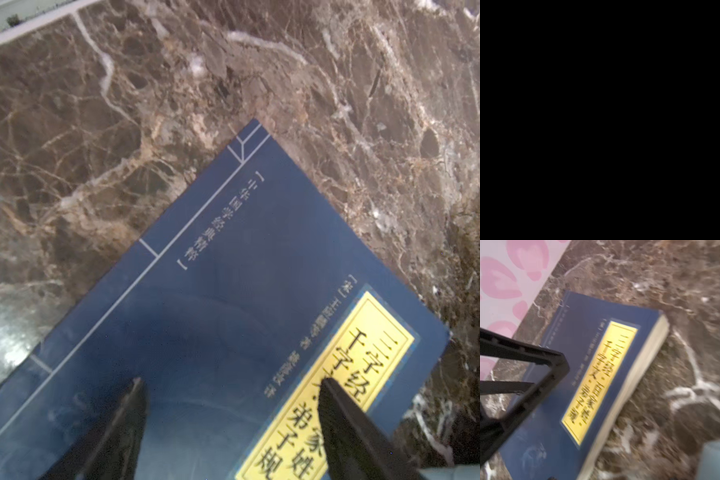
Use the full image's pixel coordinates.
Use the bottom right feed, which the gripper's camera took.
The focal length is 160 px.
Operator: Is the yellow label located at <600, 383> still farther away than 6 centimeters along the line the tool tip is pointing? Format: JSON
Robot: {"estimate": false}
